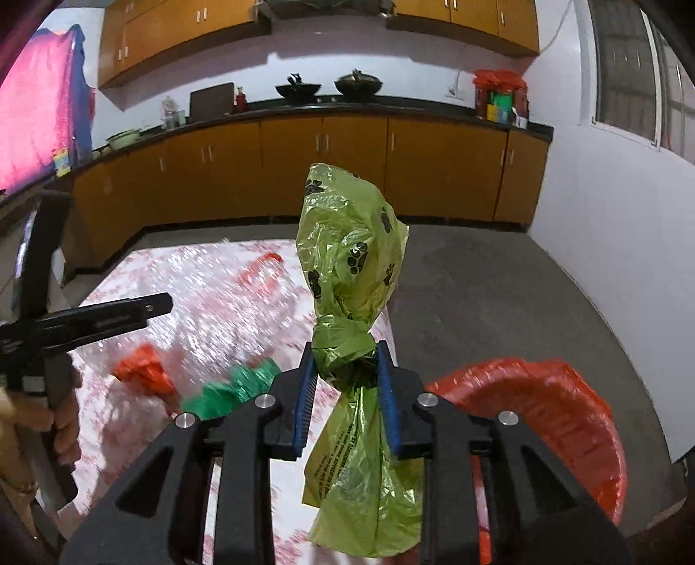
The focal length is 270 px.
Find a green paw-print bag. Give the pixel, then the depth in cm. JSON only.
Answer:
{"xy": [352, 257], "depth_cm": 11.6}

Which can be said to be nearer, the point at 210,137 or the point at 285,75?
the point at 210,137

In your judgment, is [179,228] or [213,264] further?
[179,228]

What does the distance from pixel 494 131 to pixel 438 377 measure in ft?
4.842

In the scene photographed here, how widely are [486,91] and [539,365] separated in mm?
2134

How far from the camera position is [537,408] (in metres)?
0.242

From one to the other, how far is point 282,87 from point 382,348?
184.4 cm

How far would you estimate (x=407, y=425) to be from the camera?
2.67 inches

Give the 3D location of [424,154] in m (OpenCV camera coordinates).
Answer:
(0.463, -0.767, 1.433)

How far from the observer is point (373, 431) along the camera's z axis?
0.089 metres

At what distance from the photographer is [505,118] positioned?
1.413m

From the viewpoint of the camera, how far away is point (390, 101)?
1.657 m

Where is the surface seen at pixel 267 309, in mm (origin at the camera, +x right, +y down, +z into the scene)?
(-102, 34, 333)

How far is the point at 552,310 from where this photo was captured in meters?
1.043

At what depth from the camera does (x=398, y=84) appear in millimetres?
1588

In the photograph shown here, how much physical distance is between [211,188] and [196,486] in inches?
73.19

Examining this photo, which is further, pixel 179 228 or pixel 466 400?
pixel 179 228

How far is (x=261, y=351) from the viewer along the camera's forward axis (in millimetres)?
275
